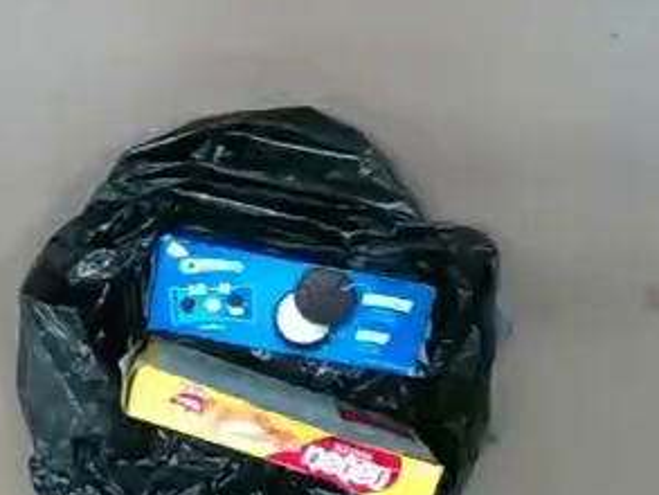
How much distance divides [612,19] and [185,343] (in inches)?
14.17

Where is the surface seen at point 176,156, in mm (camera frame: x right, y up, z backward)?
(-99, 59, -558)

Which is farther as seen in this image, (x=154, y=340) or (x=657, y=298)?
(x=657, y=298)

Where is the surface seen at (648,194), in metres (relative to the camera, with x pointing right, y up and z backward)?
(0.222, 0.037, -0.631)

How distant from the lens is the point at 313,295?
0.560 meters

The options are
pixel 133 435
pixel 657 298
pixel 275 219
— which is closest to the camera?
pixel 275 219

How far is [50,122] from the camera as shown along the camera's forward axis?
575 mm

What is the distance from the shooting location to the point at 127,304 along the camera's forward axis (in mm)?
572

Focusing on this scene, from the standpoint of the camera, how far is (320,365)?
0.581 meters

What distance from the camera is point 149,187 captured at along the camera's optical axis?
0.554m

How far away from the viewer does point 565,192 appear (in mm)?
625

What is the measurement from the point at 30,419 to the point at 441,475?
28.3cm

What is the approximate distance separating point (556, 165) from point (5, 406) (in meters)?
0.424

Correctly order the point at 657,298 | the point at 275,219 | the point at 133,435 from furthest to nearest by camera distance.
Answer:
the point at 657,298 → the point at 133,435 → the point at 275,219

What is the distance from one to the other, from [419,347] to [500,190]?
5.04 inches

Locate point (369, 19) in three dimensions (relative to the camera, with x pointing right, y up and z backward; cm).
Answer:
(2.6, 15.3, -58.7)

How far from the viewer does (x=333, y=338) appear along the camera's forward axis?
567mm

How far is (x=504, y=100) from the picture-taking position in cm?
60.8

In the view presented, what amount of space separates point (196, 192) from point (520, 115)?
229 mm

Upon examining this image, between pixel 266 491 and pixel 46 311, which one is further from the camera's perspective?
pixel 266 491

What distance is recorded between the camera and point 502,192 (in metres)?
0.620

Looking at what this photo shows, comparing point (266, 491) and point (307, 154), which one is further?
point (266, 491)

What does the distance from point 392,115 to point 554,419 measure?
253mm
